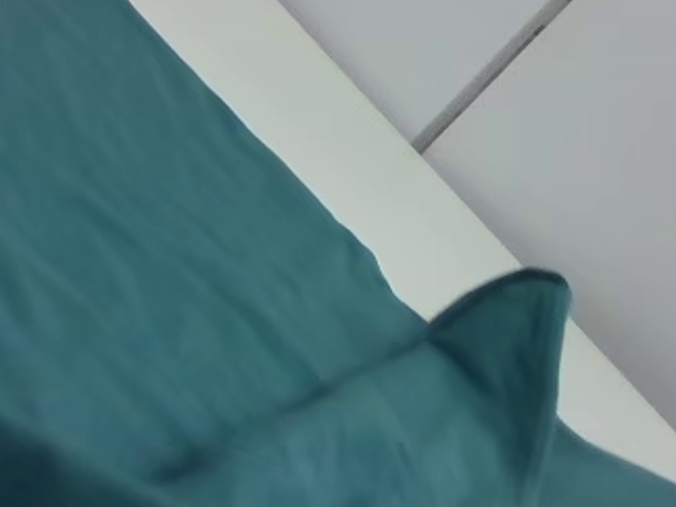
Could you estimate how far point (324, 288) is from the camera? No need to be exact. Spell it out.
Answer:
five hundred fifty-five millimetres
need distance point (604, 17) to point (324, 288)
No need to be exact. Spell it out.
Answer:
four hundred twelve millimetres
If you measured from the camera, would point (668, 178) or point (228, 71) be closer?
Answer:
point (228, 71)
